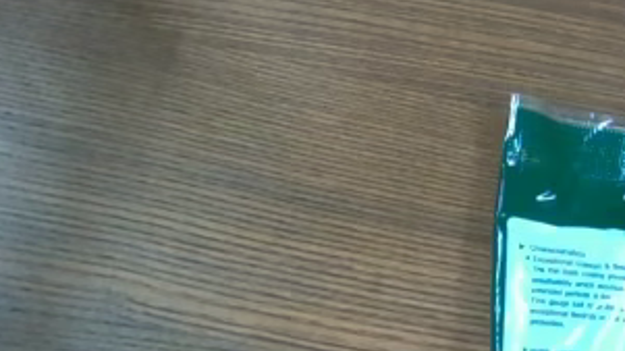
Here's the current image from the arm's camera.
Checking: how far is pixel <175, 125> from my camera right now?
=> I'd estimate 240 mm.
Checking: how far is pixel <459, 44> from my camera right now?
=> I'd estimate 253 mm.
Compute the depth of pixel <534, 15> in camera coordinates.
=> Estimated at 258 mm.
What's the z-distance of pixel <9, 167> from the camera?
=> Approximately 233 mm.
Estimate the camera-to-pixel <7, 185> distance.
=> I'd say 232 mm.
